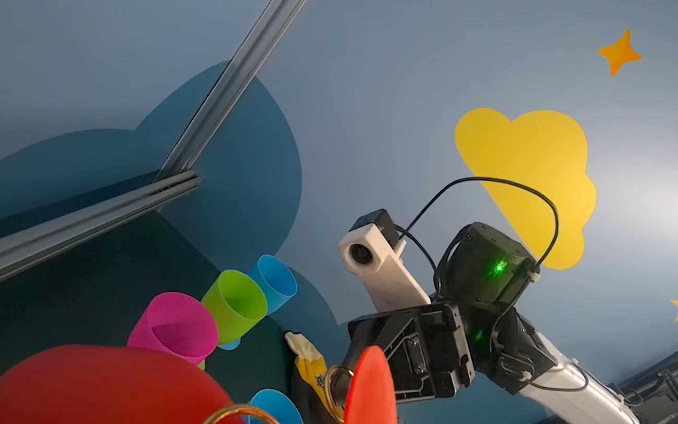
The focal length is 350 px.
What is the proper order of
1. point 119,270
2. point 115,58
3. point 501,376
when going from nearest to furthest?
point 501,376
point 115,58
point 119,270

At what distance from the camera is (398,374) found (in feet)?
0.859

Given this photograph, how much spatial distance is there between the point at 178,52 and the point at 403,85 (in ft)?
1.180

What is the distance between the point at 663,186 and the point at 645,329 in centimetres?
29.0

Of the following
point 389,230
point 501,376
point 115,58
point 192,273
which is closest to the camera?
point 389,230

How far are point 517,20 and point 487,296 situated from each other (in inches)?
18.60

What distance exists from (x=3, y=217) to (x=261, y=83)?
0.425 metres

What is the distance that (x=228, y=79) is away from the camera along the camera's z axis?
0.648 m

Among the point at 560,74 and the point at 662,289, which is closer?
the point at 560,74

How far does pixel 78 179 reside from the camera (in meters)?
0.476

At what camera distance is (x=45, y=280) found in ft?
1.504

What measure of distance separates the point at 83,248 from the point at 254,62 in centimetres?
39.6

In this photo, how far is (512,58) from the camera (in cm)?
61.3

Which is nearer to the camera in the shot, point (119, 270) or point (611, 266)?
point (119, 270)

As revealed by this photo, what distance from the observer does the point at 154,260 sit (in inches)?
24.37

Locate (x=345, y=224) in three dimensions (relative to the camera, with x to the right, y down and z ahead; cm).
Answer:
(1.3, 3.1, 73.5)

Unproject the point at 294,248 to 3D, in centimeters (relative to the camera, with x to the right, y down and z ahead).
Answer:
(-9.9, 8.0, 76.7)

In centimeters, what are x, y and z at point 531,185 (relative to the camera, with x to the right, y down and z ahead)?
(35.7, -4.2, 66.3)

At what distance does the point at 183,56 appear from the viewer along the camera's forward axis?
0.484 m

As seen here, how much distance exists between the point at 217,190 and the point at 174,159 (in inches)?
3.88

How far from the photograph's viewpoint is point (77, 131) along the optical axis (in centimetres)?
40.9

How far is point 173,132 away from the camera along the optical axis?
62.1cm

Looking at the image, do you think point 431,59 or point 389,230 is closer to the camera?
point 389,230
